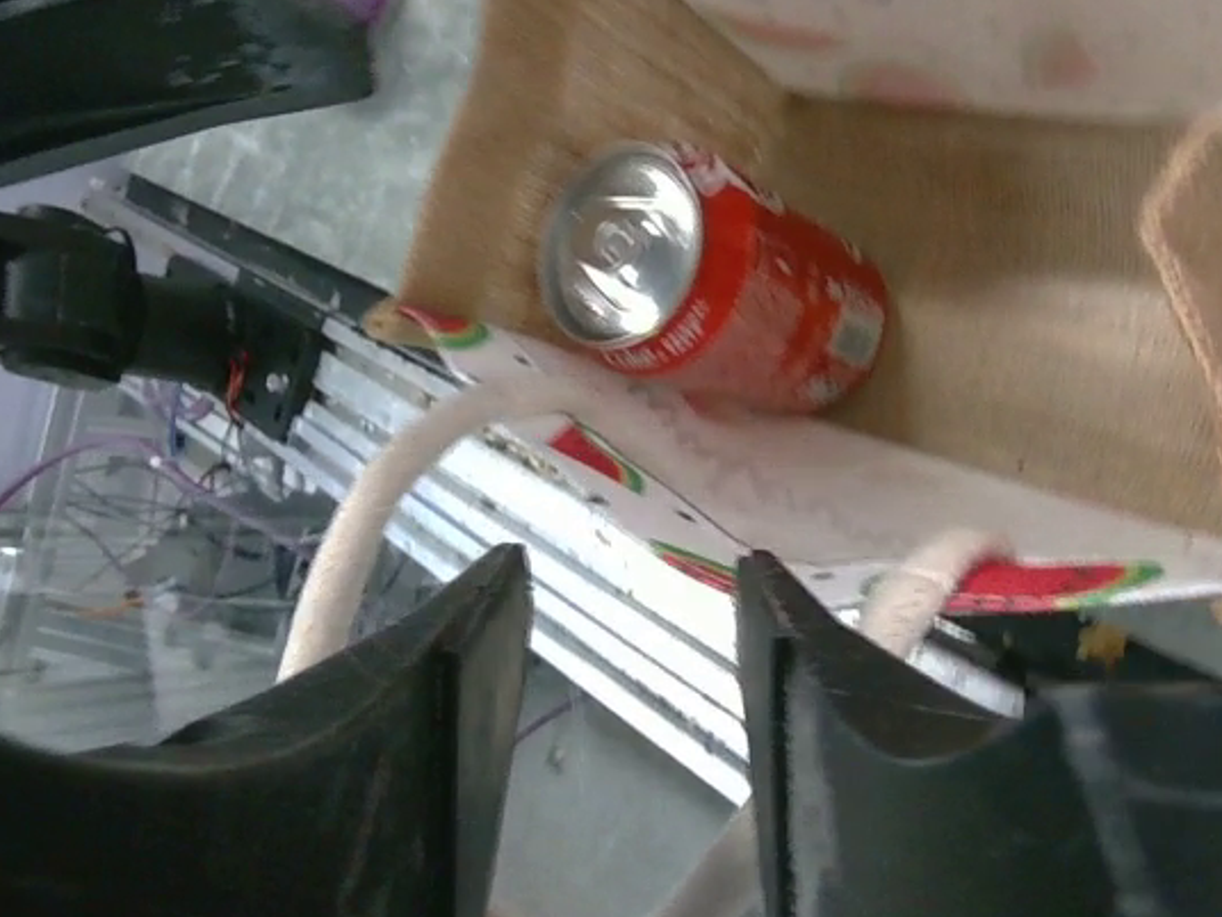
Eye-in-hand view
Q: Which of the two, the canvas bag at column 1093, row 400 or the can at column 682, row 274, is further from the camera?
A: canvas bag
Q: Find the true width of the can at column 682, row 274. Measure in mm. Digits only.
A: 61
